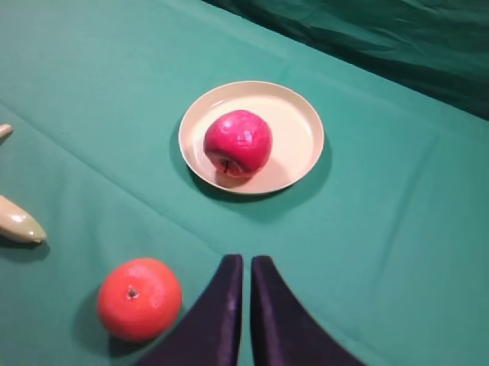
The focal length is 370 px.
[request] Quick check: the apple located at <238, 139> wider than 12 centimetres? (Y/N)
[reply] N
